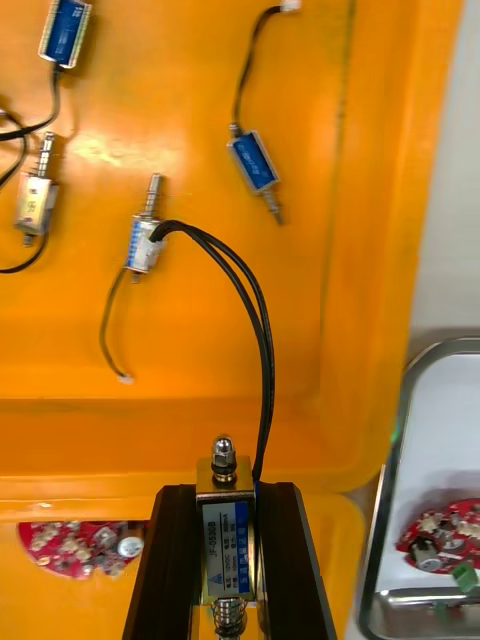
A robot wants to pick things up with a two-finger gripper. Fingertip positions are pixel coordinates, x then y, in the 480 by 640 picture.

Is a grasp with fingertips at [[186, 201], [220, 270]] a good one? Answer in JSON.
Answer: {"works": false, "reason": "finger_hits_object"}

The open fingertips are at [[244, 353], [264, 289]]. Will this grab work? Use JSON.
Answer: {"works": true}

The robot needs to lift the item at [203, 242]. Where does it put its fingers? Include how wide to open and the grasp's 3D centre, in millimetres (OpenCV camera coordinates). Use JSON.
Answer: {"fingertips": [[210, 351], [285, 276]], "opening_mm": 43, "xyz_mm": [7, 2, 157]}

